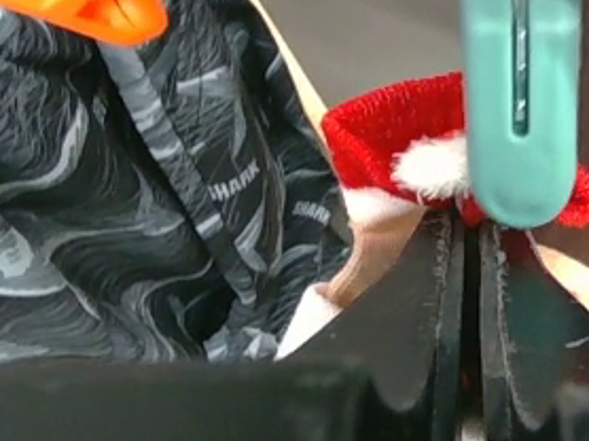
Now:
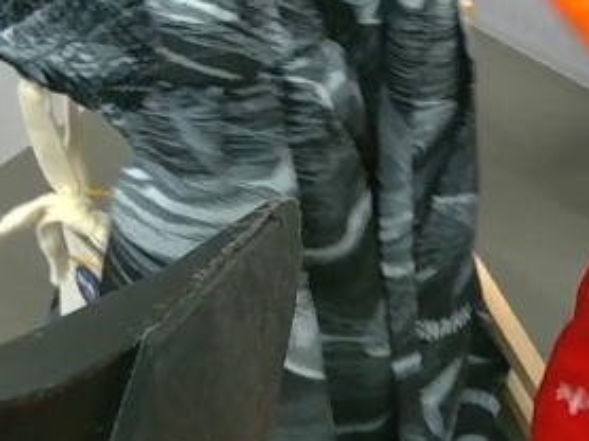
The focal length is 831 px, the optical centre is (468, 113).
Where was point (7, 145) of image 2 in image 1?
out of view
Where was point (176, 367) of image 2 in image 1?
on the gripper
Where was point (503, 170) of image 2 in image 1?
out of view
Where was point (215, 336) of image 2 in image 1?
on the gripper
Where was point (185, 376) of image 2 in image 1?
on the gripper
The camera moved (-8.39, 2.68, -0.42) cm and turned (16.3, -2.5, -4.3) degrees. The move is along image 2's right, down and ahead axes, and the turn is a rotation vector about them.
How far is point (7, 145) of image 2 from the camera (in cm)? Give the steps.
In image 1: out of view, so can't triangulate
Depth by eye ≈ 54.9 cm
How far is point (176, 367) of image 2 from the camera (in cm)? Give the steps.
In image 1: it moves with the camera, so can't triangulate
Depth by eye ≈ 9.2 cm
